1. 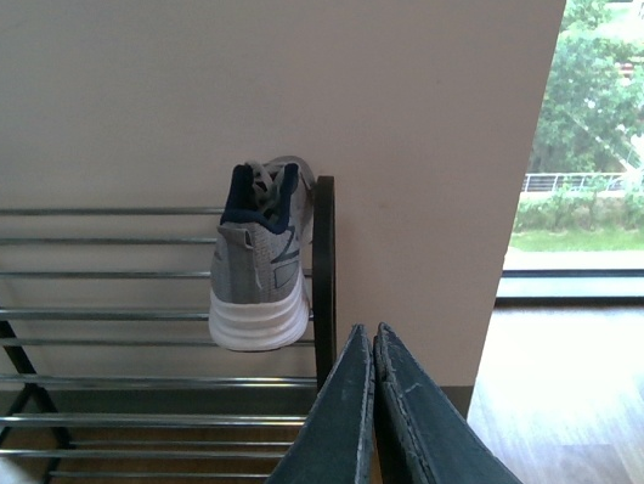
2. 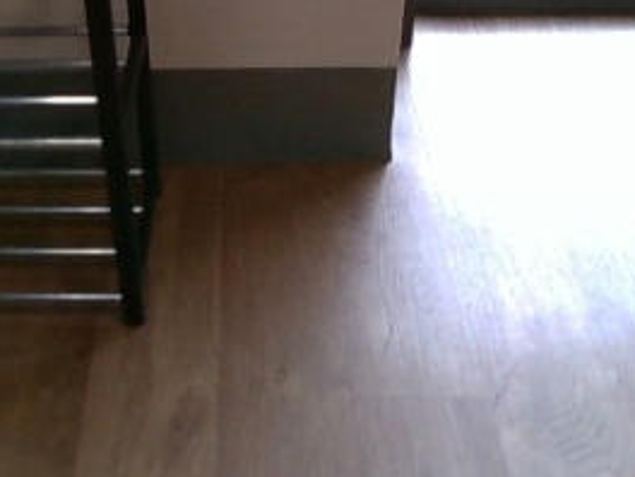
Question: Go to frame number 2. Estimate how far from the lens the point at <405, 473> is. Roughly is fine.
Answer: About 72 cm.

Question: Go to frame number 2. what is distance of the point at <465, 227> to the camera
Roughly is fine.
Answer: It's about 93 cm away.

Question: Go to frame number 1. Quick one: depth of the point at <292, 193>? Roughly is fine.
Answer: Roughly 40 cm.

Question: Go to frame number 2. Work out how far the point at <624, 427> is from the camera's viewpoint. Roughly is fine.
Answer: Maybe 76 cm.

